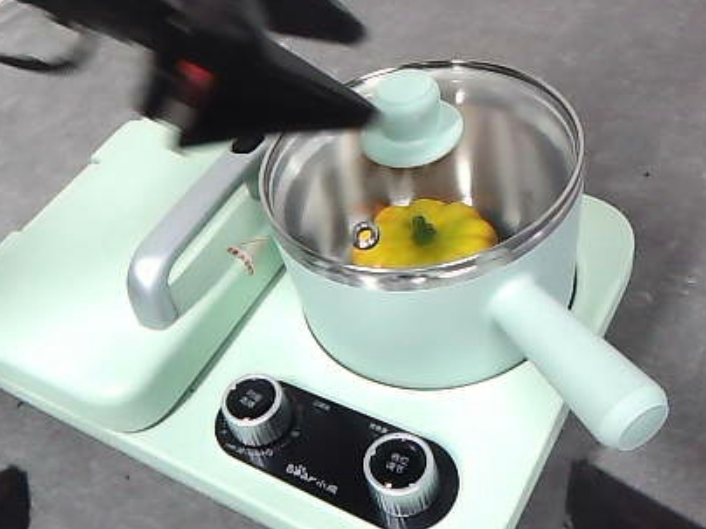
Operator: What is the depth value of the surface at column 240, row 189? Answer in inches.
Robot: The depth is 18.0 in.
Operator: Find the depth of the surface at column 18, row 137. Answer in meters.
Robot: Depth: 0.749 m.
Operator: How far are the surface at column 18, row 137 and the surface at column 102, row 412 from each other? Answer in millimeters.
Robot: Best guess: 438 mm.
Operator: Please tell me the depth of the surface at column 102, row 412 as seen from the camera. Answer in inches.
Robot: Depth: 16.1 in.
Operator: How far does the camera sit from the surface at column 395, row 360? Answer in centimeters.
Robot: 39.5 cm.
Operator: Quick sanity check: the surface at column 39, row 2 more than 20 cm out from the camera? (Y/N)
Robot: Y
